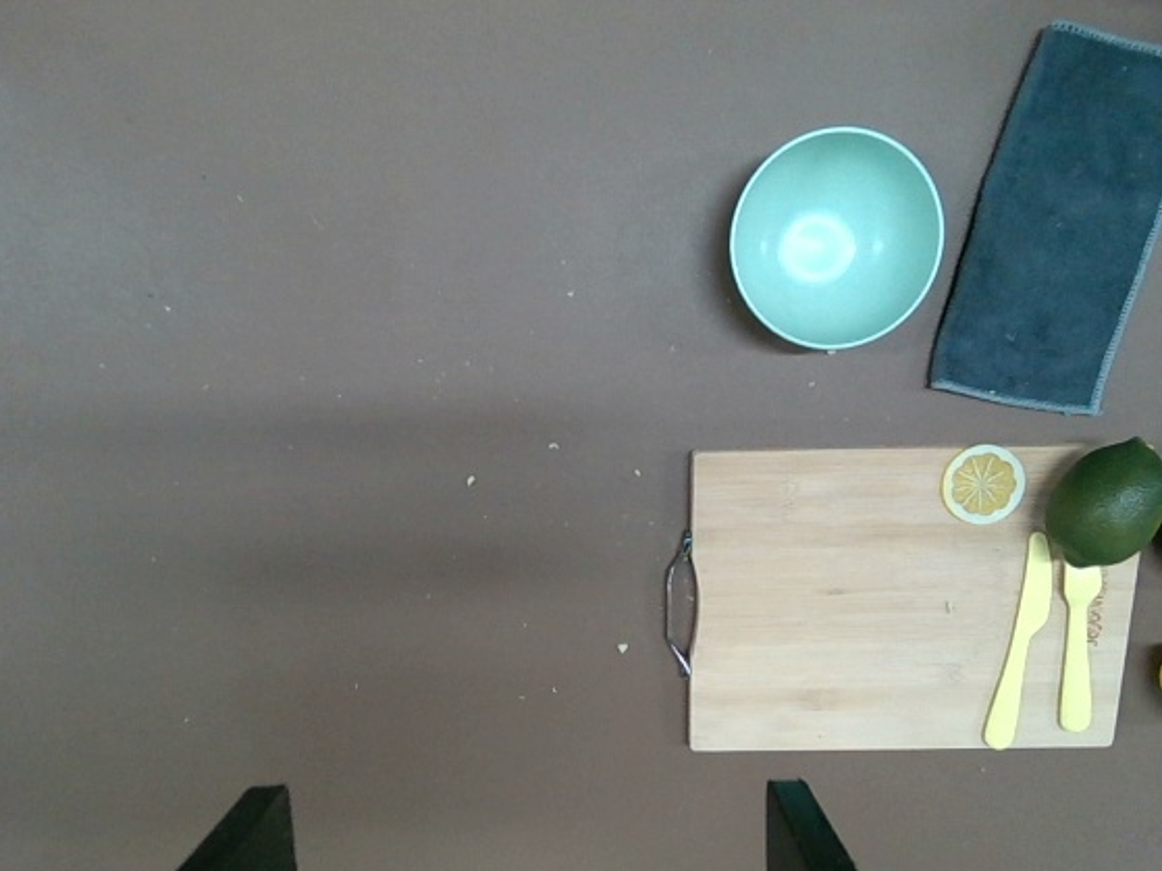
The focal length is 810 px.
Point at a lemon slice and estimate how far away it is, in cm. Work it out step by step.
Location: (984, 479)
Opposite edges: (942, 485), (1023, 485)
Apparent size = 1023 - 942 = 81 px
True size ~ 5.8 cm
Depth = focal length * true size / apparent size = 810 * 5.8 / 81 = 58.0 cm
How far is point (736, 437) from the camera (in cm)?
58.1
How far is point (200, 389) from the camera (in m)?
0.583
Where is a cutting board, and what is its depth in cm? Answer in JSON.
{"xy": [855, 622], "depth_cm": 59.8}
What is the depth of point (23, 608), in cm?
62.5
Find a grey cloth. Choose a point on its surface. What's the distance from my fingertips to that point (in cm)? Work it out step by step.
Where the fingertips would meet: at (531, 794), depth ~ 16.4 cm
Grey cloth: at (1108, 109), depth ~ 52.2 cm
Ahead = object depth - fingertip depth = 52.2 - 16.4 = 35.8 cm
Right of the fingertips ~ 35.4 cm
Down from the fingertips ~ -31.7 cm
Total distance = sqrt(ahead**2 + right**2 + down**2) = sqrt(35.8**2 + 35.4**2 + (-31.7)**2) = 59.5 cm
